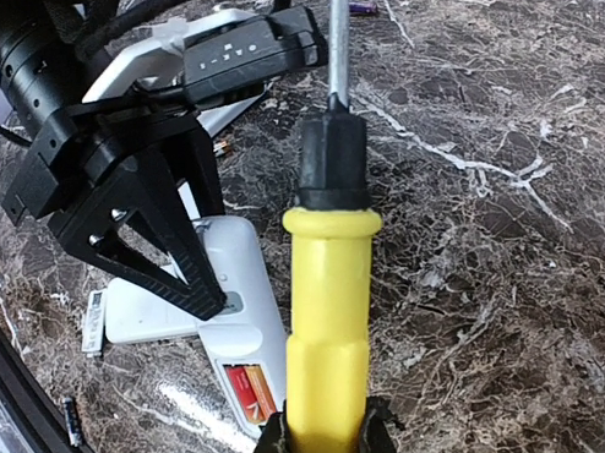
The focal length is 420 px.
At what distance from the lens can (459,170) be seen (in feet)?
0.887

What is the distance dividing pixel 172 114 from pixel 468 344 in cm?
20.4

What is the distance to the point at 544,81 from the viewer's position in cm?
27.1

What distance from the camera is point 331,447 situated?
0.253ft

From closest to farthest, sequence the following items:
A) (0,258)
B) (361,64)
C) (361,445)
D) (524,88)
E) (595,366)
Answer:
(361,445), (595,366), (524,88), (361,64), (0,258)

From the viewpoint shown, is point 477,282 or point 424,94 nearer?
point 477,282

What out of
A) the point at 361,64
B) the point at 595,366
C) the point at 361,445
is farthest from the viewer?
the point at 361,64

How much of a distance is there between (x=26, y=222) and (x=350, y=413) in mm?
478

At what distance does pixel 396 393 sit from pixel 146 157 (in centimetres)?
18.8

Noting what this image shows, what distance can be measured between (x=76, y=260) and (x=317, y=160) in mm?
363

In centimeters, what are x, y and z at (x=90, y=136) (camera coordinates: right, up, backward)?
(-8.2, 3.4, -14.5)

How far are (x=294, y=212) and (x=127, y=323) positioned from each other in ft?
0.857

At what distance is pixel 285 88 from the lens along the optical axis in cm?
35.1

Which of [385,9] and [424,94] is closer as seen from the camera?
[424,94]

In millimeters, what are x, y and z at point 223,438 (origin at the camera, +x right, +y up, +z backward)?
(-54, -142, -255)

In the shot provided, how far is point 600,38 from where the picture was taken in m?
0.266

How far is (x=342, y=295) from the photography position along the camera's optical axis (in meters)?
0.077

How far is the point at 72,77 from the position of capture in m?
0.163

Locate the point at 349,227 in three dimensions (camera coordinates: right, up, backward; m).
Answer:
(0.009, 0.000, -0.076)

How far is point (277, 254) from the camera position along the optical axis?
0.963ft

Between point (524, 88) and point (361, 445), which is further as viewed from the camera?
point (524, 88)

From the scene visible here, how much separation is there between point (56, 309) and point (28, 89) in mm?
263

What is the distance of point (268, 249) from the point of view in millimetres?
298
